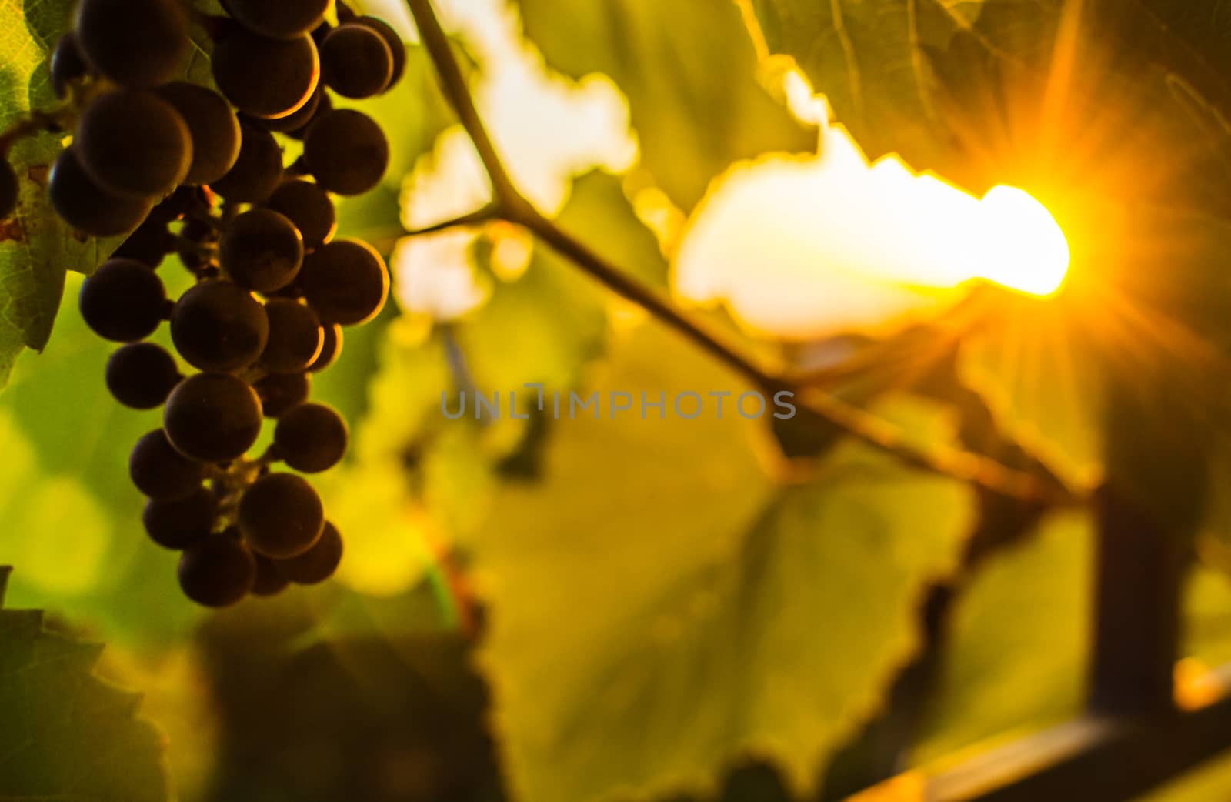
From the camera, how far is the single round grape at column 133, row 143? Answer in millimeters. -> 152 millimeters
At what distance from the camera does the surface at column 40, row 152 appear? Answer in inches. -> 6.4 inches
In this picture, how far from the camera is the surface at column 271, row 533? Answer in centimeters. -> 17.1 centimeters
